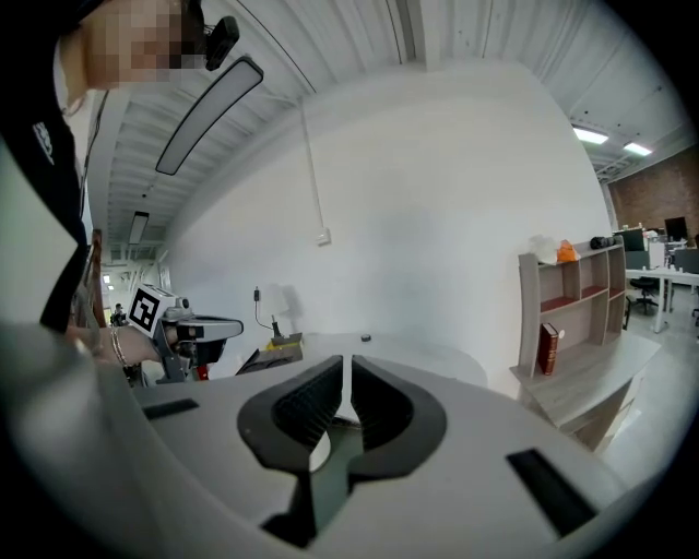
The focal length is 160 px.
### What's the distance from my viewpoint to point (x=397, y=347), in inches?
25.7 in or so.

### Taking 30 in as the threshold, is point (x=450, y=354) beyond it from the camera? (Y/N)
N.

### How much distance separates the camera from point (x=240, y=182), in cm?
Estimated at 120.1 cm.

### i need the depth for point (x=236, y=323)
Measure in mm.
Approximately 240 mm.

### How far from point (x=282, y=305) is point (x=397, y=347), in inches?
About 25.5 in, straight-line.

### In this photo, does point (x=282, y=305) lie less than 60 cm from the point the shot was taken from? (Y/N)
N.

